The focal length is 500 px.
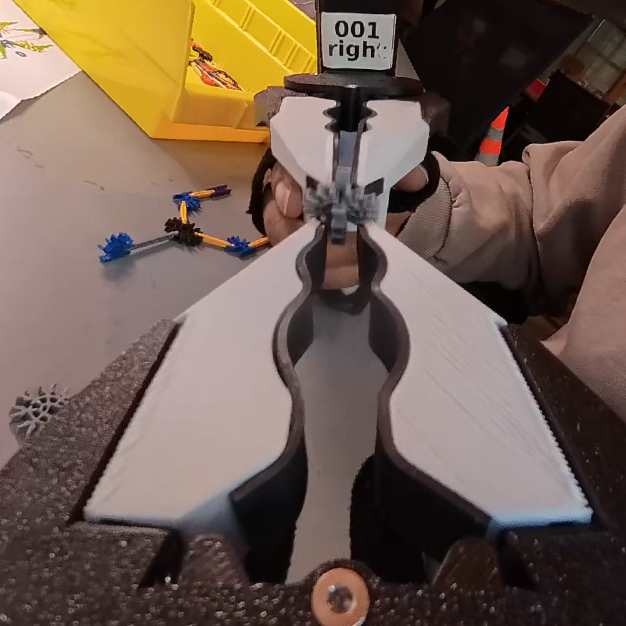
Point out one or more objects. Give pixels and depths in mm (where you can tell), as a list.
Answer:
- small grey snowflake connector (336, 204): 145 mm
- spare grey connector (37, 410)
- rod (345, 153)

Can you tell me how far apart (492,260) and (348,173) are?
0.912 ft

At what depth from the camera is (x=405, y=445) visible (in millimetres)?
74

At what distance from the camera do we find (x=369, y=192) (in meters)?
0.159

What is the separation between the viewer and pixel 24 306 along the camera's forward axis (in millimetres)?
220

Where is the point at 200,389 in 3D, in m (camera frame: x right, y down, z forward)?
(-0.017, 0.012, 0.084)

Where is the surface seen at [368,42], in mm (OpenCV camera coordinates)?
(32, -147, 262)

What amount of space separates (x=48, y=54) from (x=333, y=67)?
9.48 inches

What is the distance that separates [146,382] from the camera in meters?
0.086

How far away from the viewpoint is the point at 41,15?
400 mm

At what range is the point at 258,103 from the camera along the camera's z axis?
224 mm

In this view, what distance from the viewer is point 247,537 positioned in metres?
0.073

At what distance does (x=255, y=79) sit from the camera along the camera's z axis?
0.521 metres
